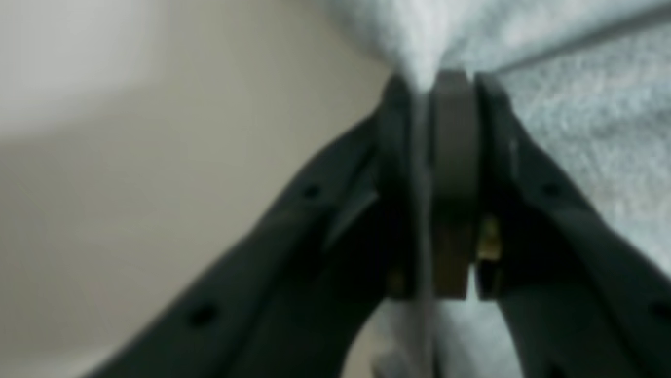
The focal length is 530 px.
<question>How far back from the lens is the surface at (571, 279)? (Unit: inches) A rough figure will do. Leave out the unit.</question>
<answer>3</answer>
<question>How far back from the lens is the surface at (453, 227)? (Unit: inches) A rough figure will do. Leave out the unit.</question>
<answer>4</answer>
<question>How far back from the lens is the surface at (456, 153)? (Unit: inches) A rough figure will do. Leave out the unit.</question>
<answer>4</answer>
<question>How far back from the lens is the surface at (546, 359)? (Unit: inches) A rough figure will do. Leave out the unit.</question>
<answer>3</answer>
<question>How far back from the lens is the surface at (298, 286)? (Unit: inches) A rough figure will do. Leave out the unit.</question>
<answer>3</answer>
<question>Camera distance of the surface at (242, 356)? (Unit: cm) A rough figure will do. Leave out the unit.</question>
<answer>6</answer>
